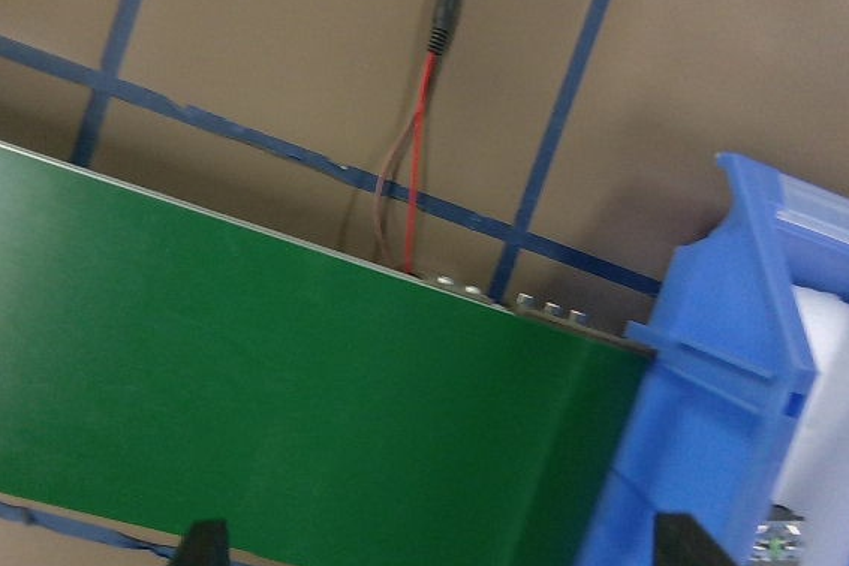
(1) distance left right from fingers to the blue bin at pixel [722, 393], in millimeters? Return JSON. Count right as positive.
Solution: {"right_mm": 140}
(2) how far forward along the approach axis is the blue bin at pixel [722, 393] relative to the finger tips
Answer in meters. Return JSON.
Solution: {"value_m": 0.156}
